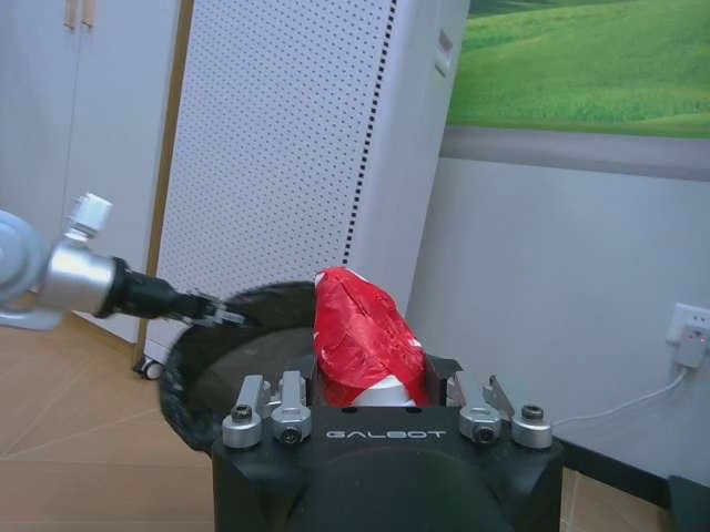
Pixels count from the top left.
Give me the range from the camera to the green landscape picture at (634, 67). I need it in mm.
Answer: about 942 millimeters
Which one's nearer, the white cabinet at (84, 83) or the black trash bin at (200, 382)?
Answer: the black trash bin
